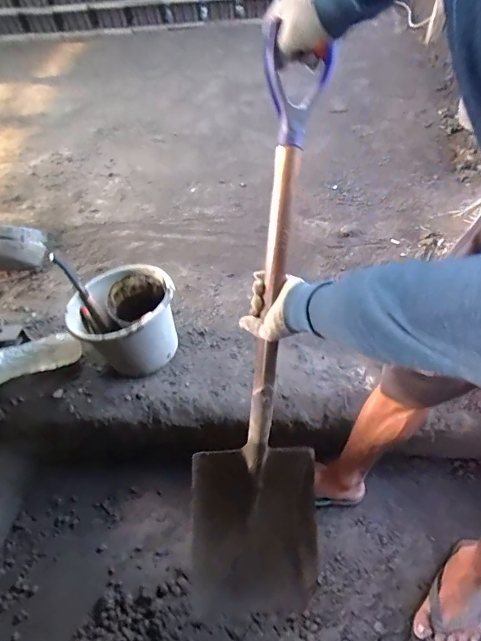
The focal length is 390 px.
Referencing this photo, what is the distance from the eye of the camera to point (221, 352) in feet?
3.429

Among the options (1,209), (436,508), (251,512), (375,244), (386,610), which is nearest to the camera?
(251,512)

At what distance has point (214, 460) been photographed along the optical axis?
683mm

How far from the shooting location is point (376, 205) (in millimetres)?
1438

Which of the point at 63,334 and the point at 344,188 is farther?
the point at 344,188

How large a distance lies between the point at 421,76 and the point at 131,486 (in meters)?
2.364

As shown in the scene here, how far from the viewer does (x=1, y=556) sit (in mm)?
895

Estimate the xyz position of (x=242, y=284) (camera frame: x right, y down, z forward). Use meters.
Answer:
(0.006, -0.117, 1.248)

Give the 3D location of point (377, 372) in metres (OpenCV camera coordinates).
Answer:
(0.334, 0.127, 0.943)

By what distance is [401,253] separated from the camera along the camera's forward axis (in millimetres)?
1274

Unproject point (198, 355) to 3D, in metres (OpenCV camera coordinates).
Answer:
(-0.112, 0.095, 1.037)

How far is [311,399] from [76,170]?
146.9cm

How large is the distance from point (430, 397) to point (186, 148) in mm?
1568

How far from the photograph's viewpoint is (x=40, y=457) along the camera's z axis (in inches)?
37.02

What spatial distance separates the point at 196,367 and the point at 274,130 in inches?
50.50

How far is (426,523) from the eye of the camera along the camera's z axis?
92.3 centimetres

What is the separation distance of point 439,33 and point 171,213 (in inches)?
78.58

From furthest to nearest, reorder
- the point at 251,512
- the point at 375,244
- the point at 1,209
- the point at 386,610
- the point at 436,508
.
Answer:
1. the point at 1,209
2. the point at 375,244
3. the point at 436,508
4. the point at 386,610
5. the point at 251,512

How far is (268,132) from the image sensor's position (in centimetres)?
176.1

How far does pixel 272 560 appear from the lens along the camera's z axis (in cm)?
66.4

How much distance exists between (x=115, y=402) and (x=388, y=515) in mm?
716

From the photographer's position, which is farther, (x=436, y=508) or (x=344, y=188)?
(x=344, y=188)
